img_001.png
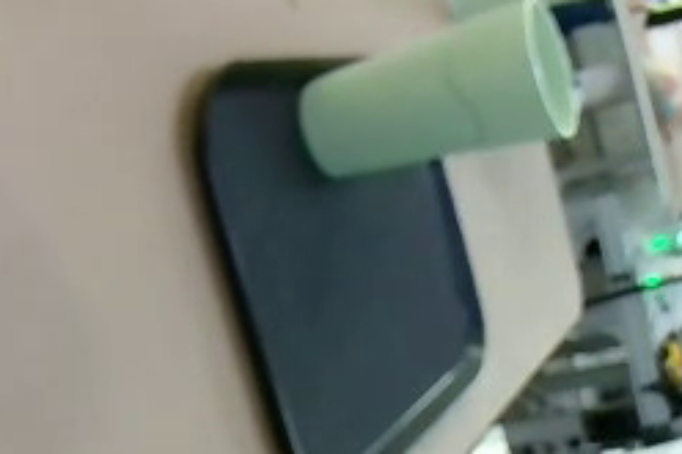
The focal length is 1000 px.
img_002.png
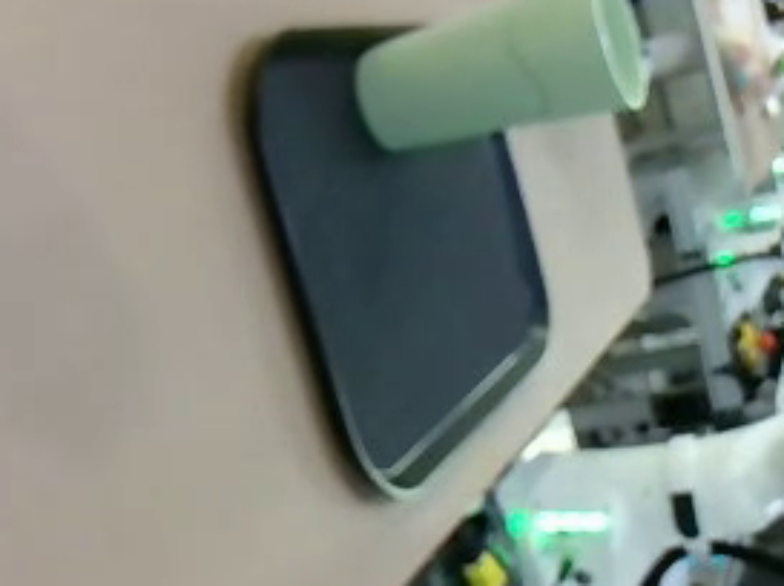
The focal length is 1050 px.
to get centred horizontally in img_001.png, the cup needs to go left.
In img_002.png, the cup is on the right.
